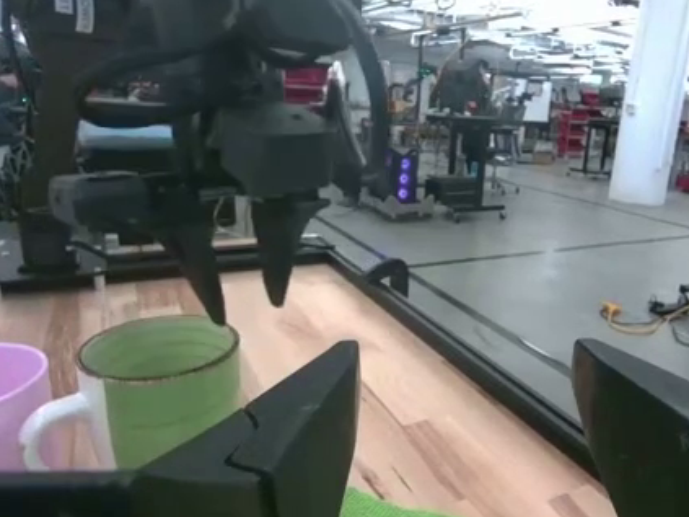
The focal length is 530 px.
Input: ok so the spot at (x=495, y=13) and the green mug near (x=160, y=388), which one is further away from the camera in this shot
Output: The spot at (x=495, y=13).
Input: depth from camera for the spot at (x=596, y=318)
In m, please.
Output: Approx. 2.79 metres.
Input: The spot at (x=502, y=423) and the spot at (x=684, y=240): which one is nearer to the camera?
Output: The spot at (x=502, y=423).
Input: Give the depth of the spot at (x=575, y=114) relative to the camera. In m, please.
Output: Approx. 5.65 metres.
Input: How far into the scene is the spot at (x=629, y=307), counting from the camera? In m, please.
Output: Approx. 2.95 metres.
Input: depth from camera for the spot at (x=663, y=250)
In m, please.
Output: Approx. 4.06 metres.
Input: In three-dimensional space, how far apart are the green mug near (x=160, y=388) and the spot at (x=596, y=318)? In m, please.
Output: Approx. 2.93 metres.
